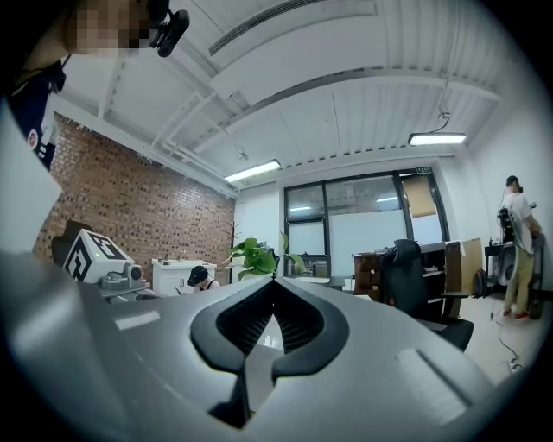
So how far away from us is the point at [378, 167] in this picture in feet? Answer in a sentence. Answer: Its depth is about 7.1 ft.
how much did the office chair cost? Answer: Can't tell from the photo.
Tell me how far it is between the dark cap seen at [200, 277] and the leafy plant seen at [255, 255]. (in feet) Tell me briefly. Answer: Straight line: 3.8 ft.
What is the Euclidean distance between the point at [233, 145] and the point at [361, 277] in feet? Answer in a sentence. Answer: I'd say 9.0 ft.
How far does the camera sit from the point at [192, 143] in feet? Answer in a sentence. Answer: I'd say 6.6 ft.
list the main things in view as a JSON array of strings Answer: ["gripper", "leafy plant", "office chair", "box with black and white marker pattern", "windows", "ceiling lights", "brick-patterned wall", "wooden shelving", "people"]
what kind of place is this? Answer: It's an indoor office or workshop space with a brick-patterned wall, white walls and a white ceiling.
